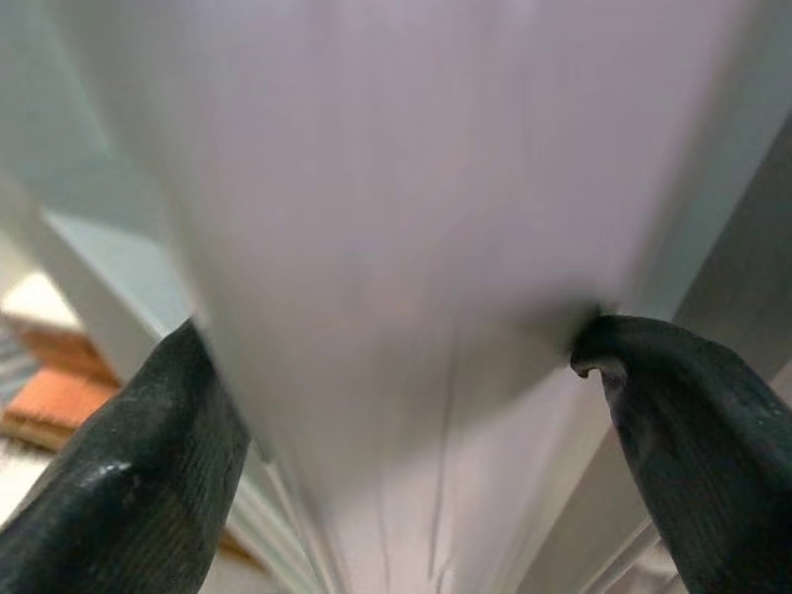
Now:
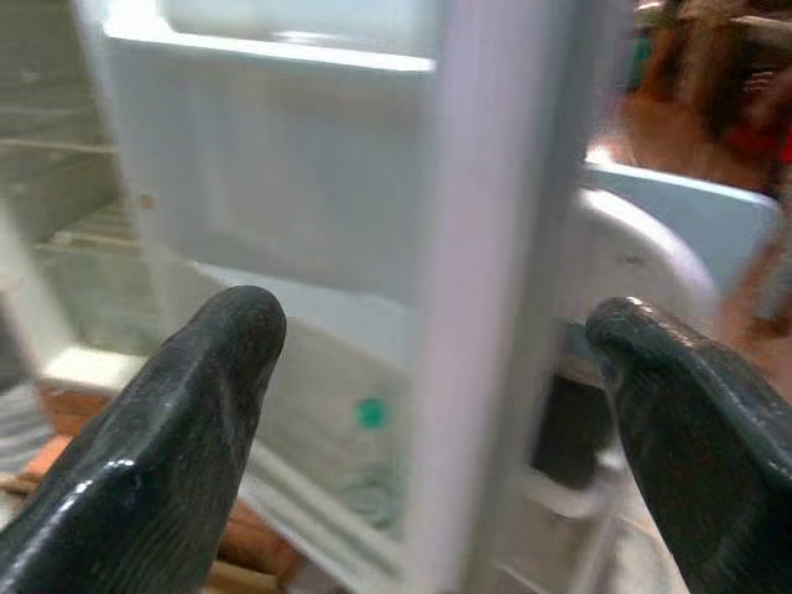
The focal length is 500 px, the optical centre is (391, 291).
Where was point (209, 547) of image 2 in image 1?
on the gripper
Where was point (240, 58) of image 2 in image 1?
out of view
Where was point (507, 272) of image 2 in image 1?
hidden
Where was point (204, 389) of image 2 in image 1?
on the gripper
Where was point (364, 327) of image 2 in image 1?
hidden
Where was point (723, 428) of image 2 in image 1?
on the gripper
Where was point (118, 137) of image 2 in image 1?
out of view
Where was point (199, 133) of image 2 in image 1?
out of view
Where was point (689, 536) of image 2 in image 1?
on the gripper
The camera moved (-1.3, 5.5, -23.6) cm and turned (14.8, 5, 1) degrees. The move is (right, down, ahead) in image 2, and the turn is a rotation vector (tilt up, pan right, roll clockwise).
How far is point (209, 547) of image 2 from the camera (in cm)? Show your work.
In image 1: it moves with the camera, so can't triangulate
Estimated depth ≈ 7.2 cm
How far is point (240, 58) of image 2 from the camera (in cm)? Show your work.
In image 1: out of view, so can't triangulate
Estimated depth ≈ 35.6 cm
